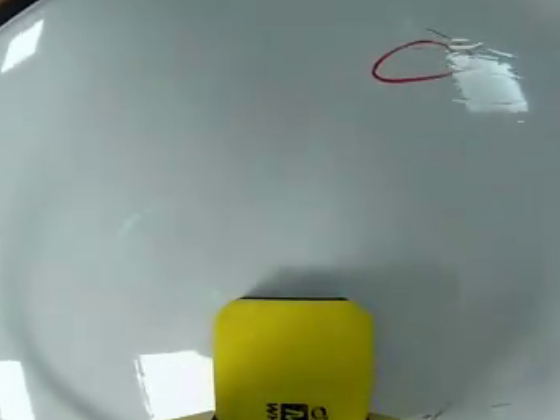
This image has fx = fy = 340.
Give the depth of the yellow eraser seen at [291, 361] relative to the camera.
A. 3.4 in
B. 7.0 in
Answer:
A. 3.4 in
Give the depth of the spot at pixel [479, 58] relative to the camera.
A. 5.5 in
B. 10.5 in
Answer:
A. 5.5 in
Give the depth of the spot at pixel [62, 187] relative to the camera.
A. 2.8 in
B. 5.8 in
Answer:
B. 5.8 in
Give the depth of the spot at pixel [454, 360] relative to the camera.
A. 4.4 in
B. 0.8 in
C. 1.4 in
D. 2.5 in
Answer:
A. 4.4 in
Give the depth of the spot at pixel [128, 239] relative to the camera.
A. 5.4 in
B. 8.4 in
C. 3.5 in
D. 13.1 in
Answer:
A. 5.4 in
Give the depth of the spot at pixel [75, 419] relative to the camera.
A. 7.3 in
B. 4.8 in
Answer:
B. 4.8 in
